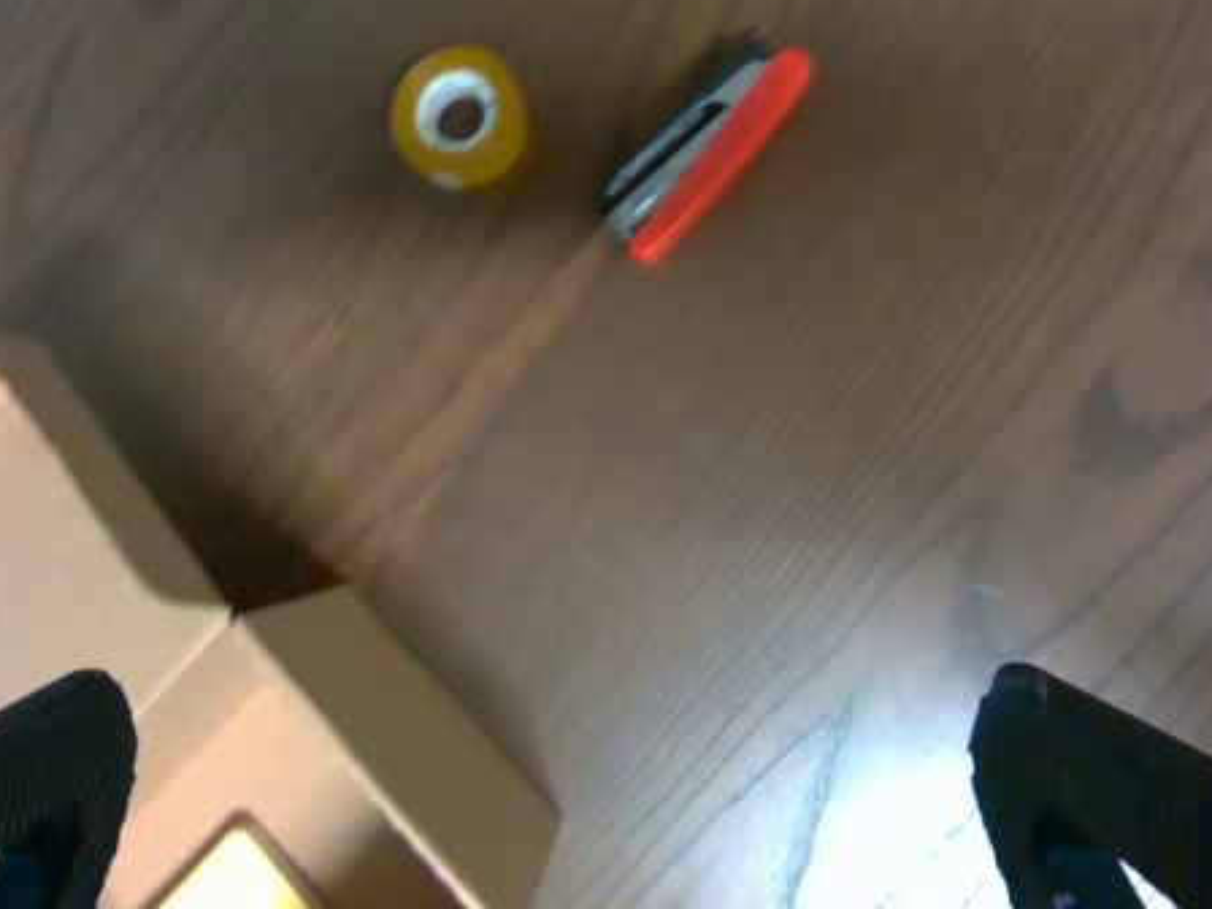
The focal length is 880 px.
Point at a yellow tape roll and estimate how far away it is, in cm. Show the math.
Position in the image: (461, 133)
Endpoints: (427, 56), (489, 179)
Size in the image = √((489 − 427)² + (179 − 56)²) = 138 px
Actual size ≈ 5.9 cm
Distance = focal length × actual size ÷ size in the image = 880 × 5.9 ÷ 138 = 37.6 cm
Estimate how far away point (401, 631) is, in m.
0.377
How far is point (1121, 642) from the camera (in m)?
0.327
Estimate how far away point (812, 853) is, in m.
0.341
